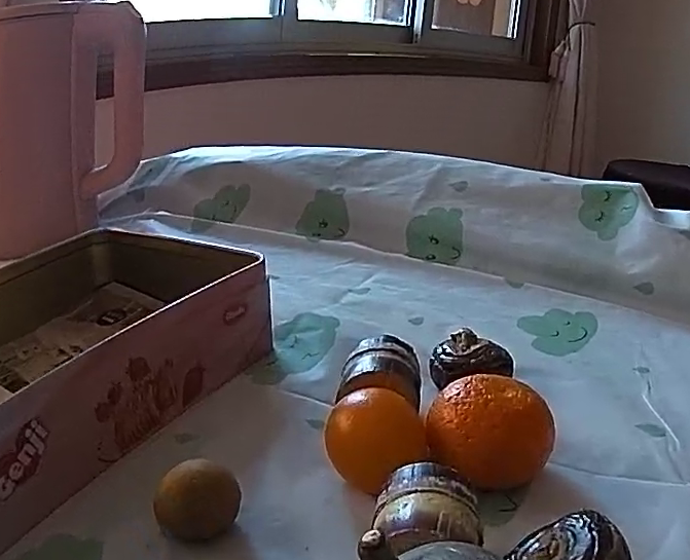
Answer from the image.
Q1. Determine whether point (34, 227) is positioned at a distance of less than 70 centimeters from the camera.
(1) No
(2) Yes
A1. (2) Yes

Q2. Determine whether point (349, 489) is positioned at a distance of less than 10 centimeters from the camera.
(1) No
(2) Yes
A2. (1) No

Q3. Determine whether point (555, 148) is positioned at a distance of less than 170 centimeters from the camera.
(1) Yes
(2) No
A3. (2) No

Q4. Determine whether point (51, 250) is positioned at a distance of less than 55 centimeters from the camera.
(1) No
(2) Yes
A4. (2) Yes

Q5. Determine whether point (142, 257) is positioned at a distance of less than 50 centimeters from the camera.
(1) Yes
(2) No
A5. (1) Yes

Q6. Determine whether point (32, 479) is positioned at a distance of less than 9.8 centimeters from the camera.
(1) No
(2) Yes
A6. (1) No

